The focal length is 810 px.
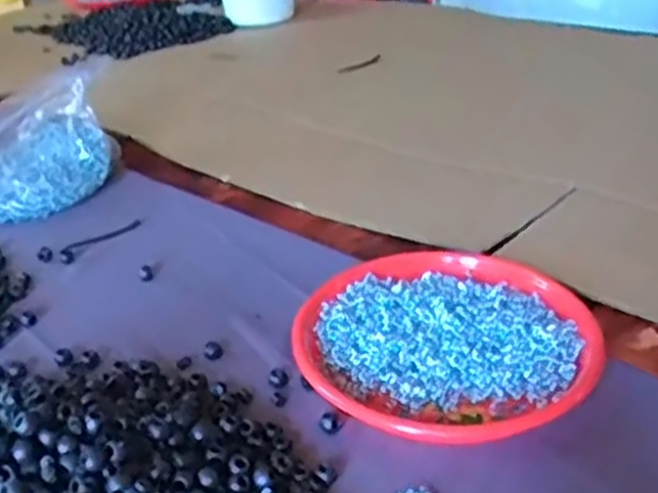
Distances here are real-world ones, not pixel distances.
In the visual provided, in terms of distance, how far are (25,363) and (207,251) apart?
224 mm

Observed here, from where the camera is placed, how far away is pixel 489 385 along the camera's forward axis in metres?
0.625

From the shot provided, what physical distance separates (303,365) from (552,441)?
189 millimetres

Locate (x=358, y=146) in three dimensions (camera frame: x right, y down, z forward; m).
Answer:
(0.041, -0.137, 1.116)

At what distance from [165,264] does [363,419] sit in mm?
321

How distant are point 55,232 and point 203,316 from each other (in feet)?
0.837

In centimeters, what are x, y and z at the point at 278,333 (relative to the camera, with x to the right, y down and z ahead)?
(-4.3, 7.5, 69.8)

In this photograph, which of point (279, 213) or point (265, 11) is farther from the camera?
point (265, 11)

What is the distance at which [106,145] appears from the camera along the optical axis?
995 millimetres

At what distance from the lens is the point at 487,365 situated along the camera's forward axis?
639mm

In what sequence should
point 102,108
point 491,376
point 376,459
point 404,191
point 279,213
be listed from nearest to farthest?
point 376,459
point 491,376
point 279,213
point 404,191
point 102,108

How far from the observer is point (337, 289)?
721 mm

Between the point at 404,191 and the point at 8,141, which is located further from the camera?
the point at 404,191

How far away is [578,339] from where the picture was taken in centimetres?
65.1

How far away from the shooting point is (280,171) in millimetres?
1231

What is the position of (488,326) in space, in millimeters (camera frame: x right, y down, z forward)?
(131, 66, 673)

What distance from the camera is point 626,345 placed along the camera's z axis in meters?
0.667

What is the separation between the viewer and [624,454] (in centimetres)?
56.3

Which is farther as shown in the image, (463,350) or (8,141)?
(8,141)

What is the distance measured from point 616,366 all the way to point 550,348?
0.168 feet

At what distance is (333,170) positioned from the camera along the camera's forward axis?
1.171 m

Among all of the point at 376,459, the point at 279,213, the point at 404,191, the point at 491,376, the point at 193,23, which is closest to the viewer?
the point at 376,459

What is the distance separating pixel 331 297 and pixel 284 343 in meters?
0.062
